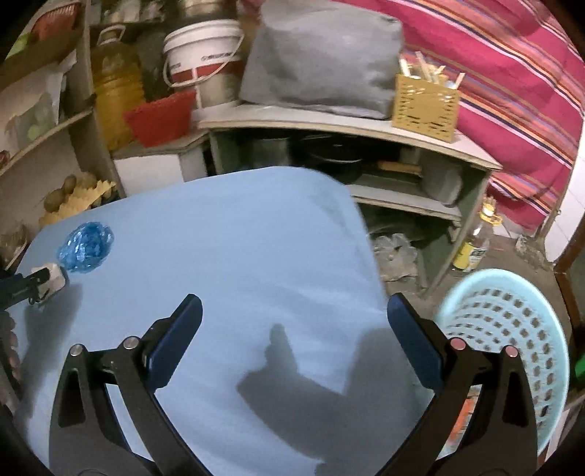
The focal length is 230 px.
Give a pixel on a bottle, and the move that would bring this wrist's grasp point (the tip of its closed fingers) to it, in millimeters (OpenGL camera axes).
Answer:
(473, 245), offset (714, -12, -549)

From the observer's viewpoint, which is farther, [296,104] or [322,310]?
[296,104]

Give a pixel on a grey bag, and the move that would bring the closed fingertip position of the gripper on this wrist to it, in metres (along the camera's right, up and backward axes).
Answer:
[322,59], offset (0.071, 0.458, -0.296)

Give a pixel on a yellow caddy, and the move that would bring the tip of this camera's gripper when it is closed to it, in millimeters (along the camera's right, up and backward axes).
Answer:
[424, 106], offset (292, 317, -252)

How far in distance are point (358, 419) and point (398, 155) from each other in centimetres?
71.6

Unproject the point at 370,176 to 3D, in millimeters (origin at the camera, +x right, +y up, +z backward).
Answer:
(242, 175, -652)

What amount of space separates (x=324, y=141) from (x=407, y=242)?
0.42 meters

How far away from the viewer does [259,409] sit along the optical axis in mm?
126

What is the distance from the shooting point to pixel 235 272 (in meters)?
0.22

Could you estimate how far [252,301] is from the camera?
0.20m

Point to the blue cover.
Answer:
(85, 247)

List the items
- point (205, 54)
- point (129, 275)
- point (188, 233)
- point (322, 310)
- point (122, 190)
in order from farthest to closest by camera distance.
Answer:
point (122, 190) > point (205, 54) > point (188, 233) > point (129, 275) > point (322, 310)

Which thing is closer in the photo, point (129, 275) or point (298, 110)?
point (129, 275)

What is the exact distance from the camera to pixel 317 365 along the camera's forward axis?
0.495ft

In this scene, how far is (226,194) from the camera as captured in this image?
0.33 metres

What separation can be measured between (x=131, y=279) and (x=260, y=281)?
0.16 metres

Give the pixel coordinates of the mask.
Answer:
(55, 280)

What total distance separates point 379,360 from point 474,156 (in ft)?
1.61

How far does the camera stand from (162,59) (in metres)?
0.59

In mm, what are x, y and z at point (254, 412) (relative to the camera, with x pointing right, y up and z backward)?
(-27, -129, -123)

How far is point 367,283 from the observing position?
0.676 feet

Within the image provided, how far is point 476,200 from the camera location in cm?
43.8

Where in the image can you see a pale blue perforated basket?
(512, 329)
